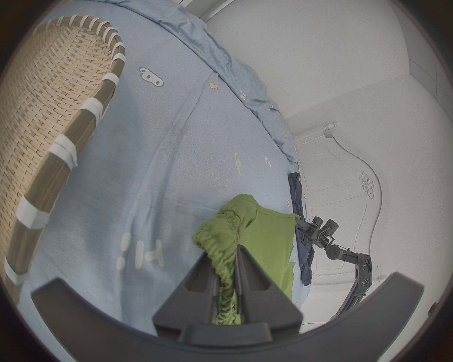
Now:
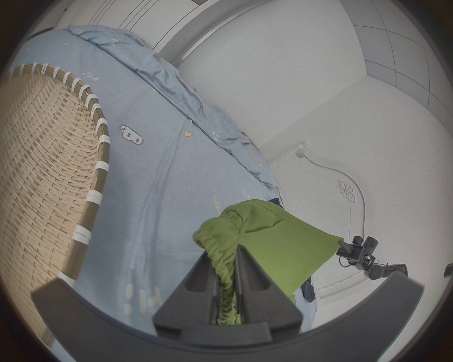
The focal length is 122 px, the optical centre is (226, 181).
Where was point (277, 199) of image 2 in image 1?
[296, 174]
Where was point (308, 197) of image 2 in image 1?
[327, 181]
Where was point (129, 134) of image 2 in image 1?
[148, 76]
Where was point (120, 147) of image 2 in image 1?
[137, 87]
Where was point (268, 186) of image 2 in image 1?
[289, 159]
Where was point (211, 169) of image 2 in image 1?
[235, 125]
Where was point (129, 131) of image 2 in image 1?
[149, 73]
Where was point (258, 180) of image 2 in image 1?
[281, 150]
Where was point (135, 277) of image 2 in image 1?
[135, 226]
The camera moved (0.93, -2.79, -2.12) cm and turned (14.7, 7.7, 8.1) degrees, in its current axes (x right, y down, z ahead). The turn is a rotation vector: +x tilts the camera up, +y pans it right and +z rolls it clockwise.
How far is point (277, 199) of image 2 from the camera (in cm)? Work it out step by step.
Match in image 1: (296, 174)
Lens distortion: too large to triangulate
Depth by eye: about 68.3 cm
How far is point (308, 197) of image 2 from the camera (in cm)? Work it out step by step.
Match in image 1: (327, 181)
Lens distortion: too large to triangulate
Depth by eye: about 95.7 cm
